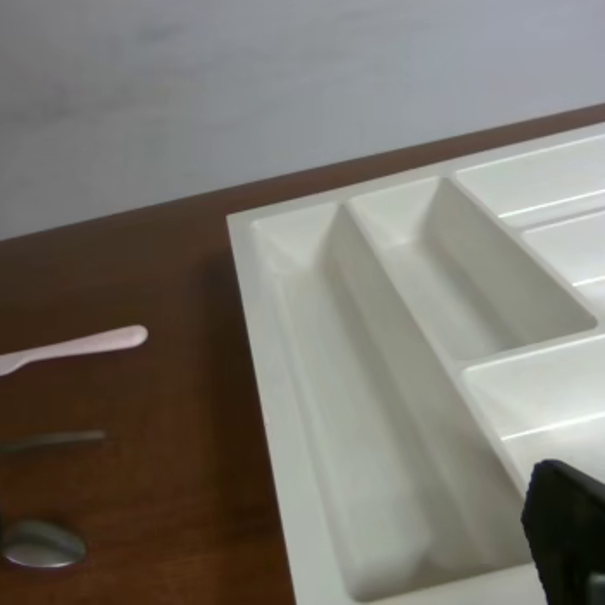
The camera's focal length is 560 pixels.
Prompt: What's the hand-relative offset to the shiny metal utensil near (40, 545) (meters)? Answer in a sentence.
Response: For the tool tip to get to the shiny metal utensil near (40, 545), move it 0.113 m to the left, 0.165 m down and 0.126 m forward.

